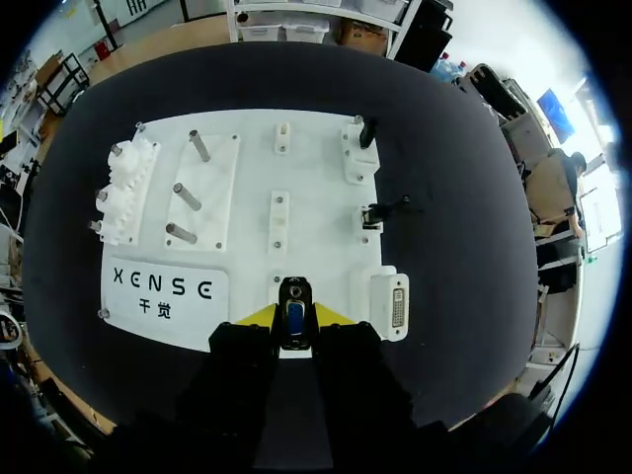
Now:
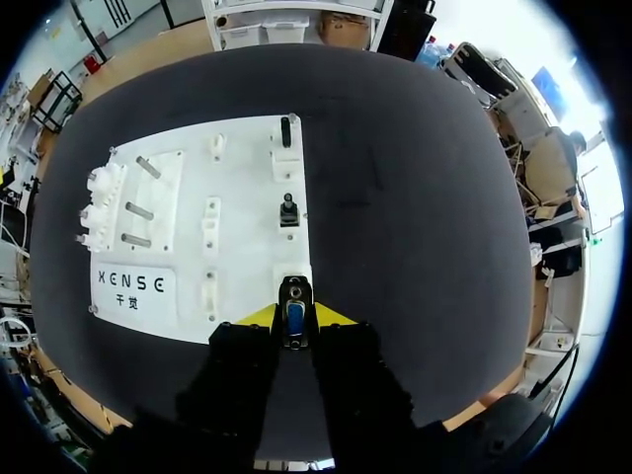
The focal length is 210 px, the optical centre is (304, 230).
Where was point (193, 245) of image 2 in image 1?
[253, 244]
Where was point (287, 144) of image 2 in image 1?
[366, 145]
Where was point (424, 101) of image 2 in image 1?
[458, 119]
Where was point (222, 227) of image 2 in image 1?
[291, 225]
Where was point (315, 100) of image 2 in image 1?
[372, 106]
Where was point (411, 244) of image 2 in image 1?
[457, 252]
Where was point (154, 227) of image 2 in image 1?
[202, 219]
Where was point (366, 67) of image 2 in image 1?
[409, 81]
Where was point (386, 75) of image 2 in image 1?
[427, 91]
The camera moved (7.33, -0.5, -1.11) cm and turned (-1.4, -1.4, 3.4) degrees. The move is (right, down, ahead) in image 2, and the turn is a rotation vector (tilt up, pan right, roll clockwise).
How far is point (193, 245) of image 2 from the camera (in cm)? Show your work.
Same point in image 1: (253, 244)
Lens distortion: too large to triangulate
Depth by eye ≈ 18.7 cm
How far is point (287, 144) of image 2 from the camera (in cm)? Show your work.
Same point in image 1: (366, 145)
Lens distortion: too large to triangulate
Depth by eye ≈ 18.8 cm
